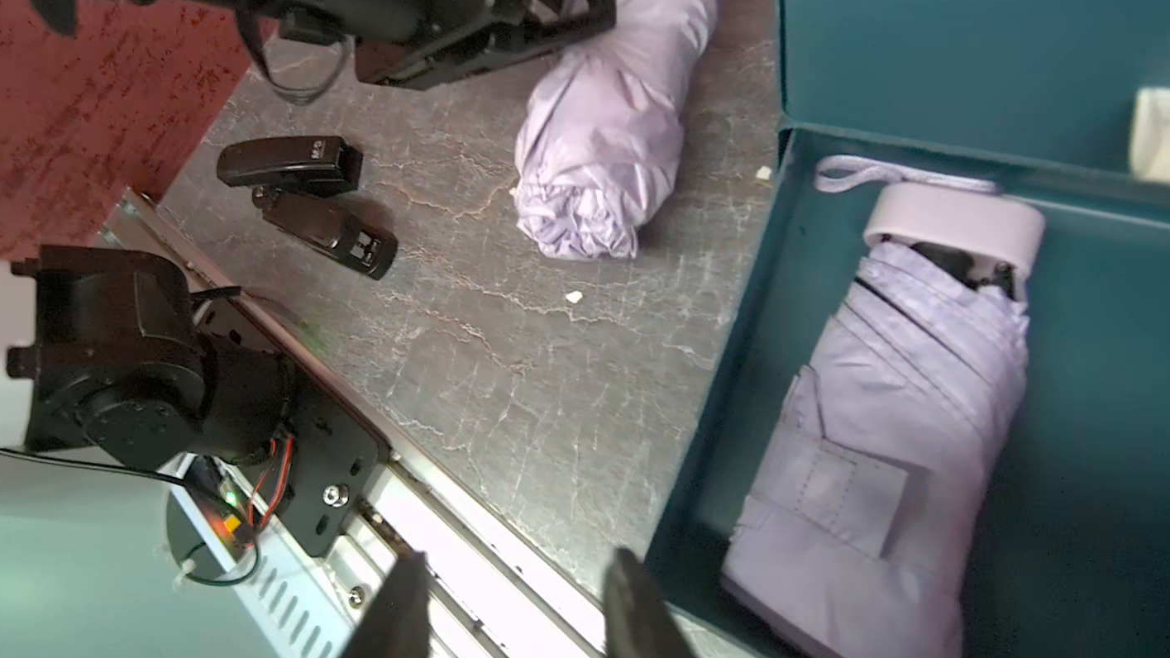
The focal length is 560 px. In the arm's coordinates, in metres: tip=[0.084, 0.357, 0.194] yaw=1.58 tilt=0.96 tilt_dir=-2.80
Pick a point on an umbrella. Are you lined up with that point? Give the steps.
Umbrella: pixel (603, 128)
Going straight down, the gripper lands at: (681, 559)
Gap right in the image ≈ -0.004 m
Gap up in the image ≈ 0.161 m
Image right, in the arm's axes = (cos(yaw), sin(yaw)) = (cos(1.58), sin(1.58)) = (-0.009, 1.000)
Image up, in the arm's axes = (-sin(yaw), cos(yaw)) = (-1.000, -0.009)
Move = gap right · image right + gap up · image up = -0.004 · (-0.009, 1.000) + 0.161 · (-1.000, -0.009) = (-0.161, -0.005) m
New position = tip + move = (0.084, 0.357) + (-0.161, -0.005) = (-0.077, 0.352) m
Distance to move = √((-0.161)² + (-0.005)²) = 0.161 m
Lined up (within 0.02 m)? 0.161 ≥ 0.02, so no
